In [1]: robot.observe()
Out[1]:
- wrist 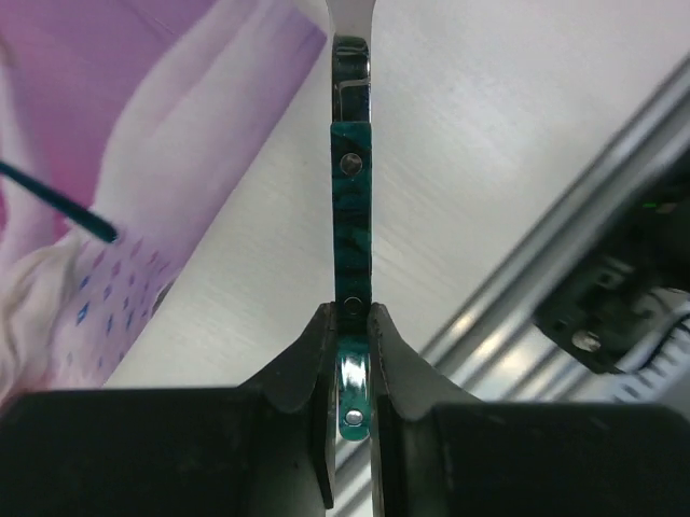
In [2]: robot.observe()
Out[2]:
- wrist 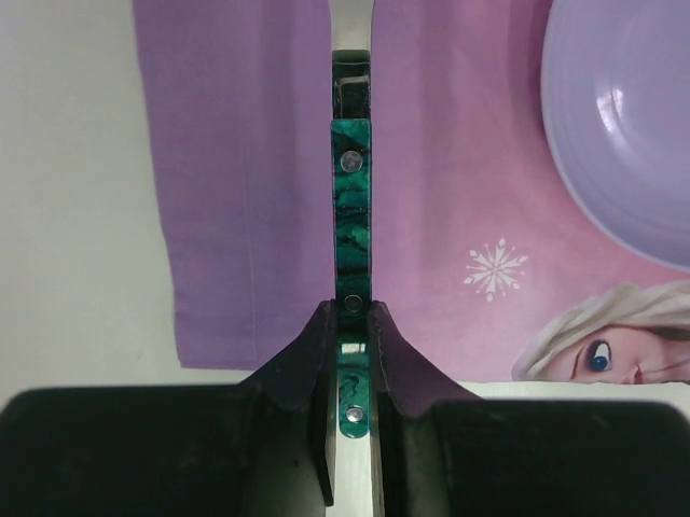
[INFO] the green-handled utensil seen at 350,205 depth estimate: 128mm.
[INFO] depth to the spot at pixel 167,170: 218mm.
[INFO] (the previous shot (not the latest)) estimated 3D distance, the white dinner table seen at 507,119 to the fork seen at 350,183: 151mm.
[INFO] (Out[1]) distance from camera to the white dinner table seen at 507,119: 234mm.
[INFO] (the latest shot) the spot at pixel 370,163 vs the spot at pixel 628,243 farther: The spot at pixel 628,243.
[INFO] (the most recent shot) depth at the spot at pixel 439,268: 230mm.
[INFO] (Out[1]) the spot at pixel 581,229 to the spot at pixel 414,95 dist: 132mm.
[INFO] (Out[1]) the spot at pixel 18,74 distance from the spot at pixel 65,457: 254mm.
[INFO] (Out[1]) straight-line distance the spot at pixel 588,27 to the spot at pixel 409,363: 226mm.
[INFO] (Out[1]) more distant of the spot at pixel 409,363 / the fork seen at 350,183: The fork seen at 350,183.
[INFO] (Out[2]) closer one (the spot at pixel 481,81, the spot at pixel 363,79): The spot at pixel 363,79.
